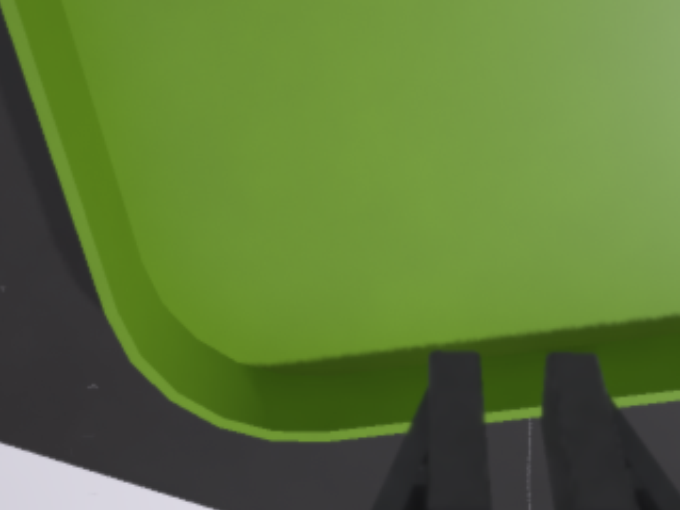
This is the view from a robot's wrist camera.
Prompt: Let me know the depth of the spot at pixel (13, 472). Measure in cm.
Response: From the viewpoint of this photo, the spot at pixel (13, 472) is 34 centimetres away.

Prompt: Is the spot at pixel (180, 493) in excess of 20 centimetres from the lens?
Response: yes

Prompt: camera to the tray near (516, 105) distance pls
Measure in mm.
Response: The tray near (516, 105) appears at a camera distance of 262 millimetres.

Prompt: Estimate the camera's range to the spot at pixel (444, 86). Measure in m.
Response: The distance from the camera to the spot at pixel (444, 86) is 0.26 metres.

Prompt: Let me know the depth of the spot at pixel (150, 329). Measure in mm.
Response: From where the picture was taken, the spot at pixel (150, 329) is about 286 millimetres away.

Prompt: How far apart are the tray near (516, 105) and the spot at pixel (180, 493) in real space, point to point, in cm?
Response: distance from the tray near (516, 105) to the spot at pixel (180, 493) is roughly 18 centimetres

